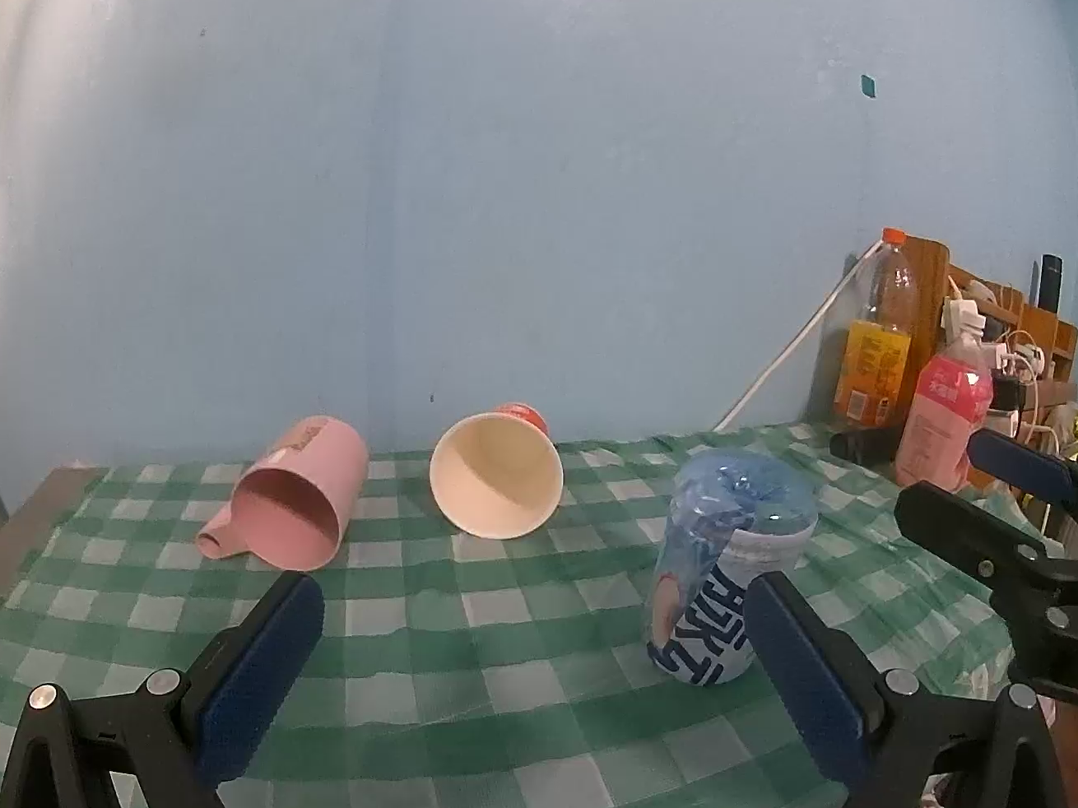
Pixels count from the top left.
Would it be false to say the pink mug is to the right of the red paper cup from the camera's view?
yes
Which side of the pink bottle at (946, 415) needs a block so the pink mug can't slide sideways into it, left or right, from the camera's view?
left
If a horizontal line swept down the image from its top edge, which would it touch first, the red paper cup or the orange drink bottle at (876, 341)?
the orange drink bottle
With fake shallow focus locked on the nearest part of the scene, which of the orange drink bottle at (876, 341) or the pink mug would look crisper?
the pink mug
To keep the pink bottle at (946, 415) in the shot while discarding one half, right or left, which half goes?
left
